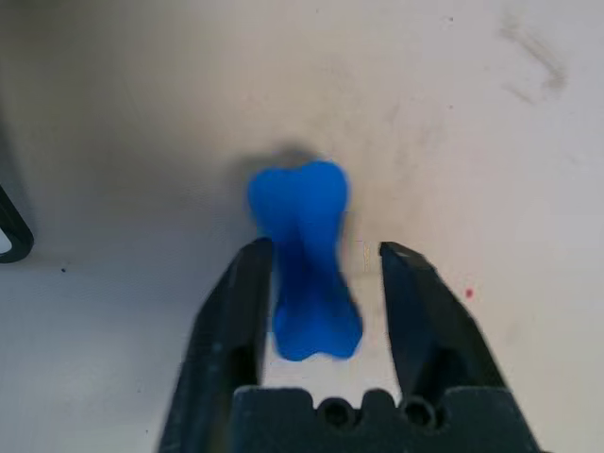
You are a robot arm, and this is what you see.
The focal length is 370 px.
[request] Camera distance of the eraser at x=307, y=254?
[reply] Around 0.116 meters.
[request] Which one is deeper in the image, the spot at x=365, y=407 or the spot at x=214, y=125?
[reply] The spot at x=214, y=125, it's more distant.
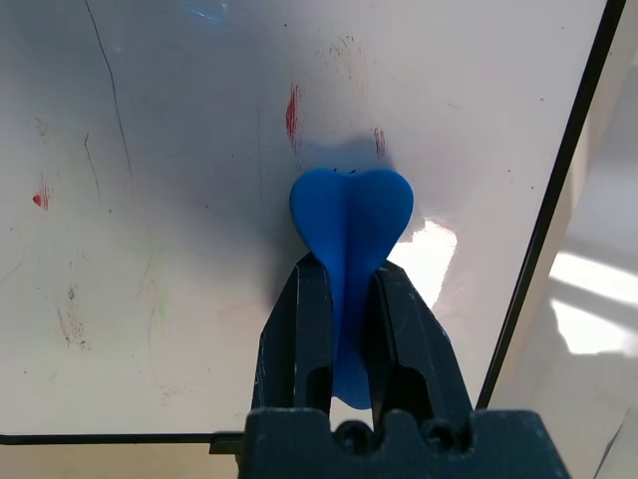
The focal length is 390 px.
[request] Camera distance of the eraser at x=351, y=215?
[reply] Around 0.109 meters.
[request] Which one is deeper in the image, the spot at x=519, y=422 or the spot at x=262, y=258?
[reply] The spot at x=262, y=258, it's more distant.
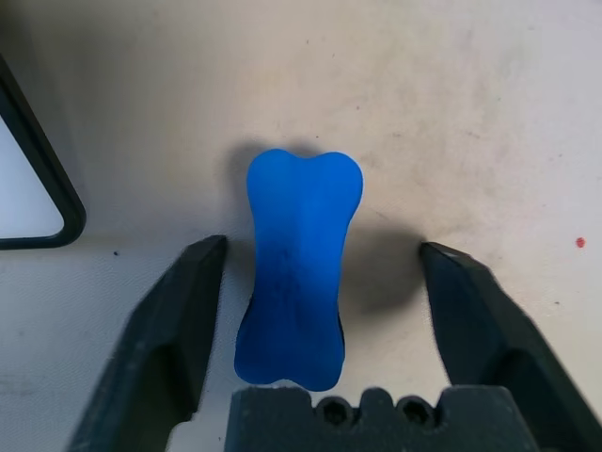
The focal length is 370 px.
[request] Camera distance of the blue bone-shaped eraser at x=296, y=273?
[reply] Around 0.112 meters.
[request] Which one is deeper in the image, the spot at x=186, y=383 or the spot at x=89, y=138?
[reply] The spot at x=89, y=138, it's more distant.
